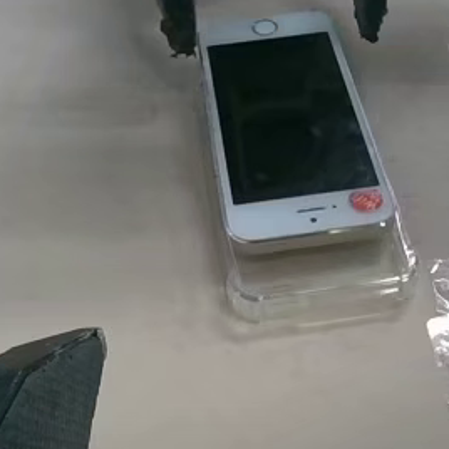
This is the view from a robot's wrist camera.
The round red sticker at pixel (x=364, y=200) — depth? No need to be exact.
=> Estimated at 8 in.
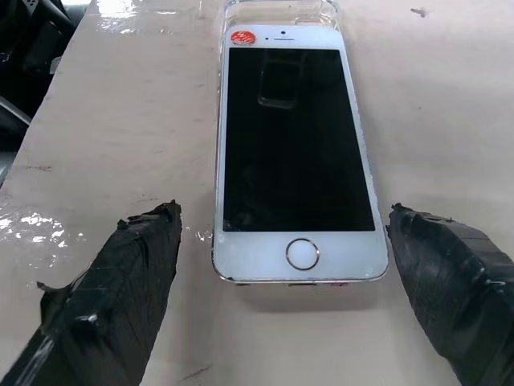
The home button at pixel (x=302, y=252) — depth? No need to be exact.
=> Estimated at 4 in.
